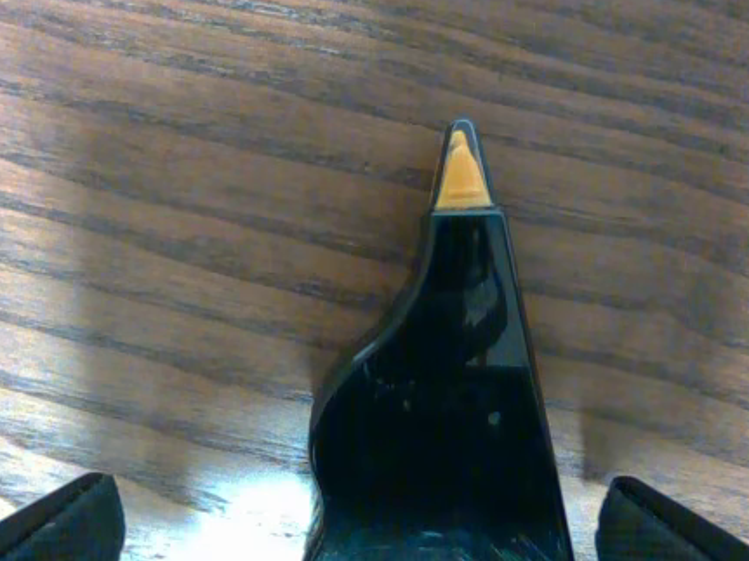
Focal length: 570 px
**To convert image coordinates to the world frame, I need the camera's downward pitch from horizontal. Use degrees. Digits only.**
81

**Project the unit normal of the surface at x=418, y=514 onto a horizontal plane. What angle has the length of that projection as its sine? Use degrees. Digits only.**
4

